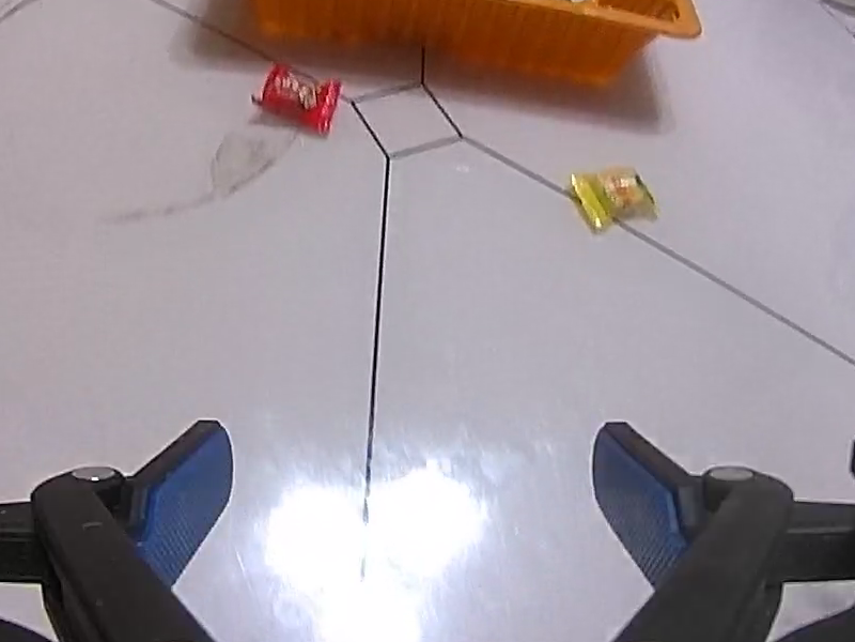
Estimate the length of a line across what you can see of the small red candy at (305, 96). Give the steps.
Physical span ≈ 3.9 cm
Edge pixels: (266, 79), (334, 109)
Span in the image = √((334 − 266)² + (109 − 79)²) = 74 px
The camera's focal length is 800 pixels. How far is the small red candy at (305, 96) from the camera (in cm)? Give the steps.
Distance = focal length × physical span / span in the image = 800 × 3.9 / 74 = 42.2 cm
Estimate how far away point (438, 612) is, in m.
0.276
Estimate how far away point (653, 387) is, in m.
0.352
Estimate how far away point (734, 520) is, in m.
0.085
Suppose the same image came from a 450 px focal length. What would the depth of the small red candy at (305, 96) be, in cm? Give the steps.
Distance = focal length × physical span / span in the image = 450 × 3.9 / 74 = 23.7 cm
